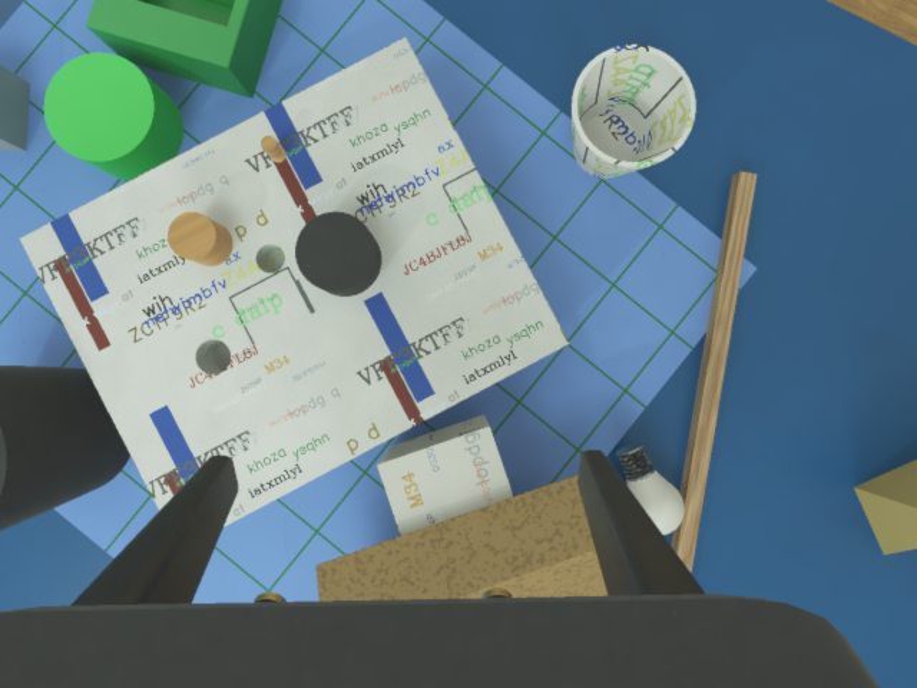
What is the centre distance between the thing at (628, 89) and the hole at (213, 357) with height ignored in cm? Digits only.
20.2
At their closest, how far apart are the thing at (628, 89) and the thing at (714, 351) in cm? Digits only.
4.7
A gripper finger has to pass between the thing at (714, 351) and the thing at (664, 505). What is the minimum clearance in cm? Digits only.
0.4
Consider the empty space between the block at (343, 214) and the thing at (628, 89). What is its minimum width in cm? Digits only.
4.9
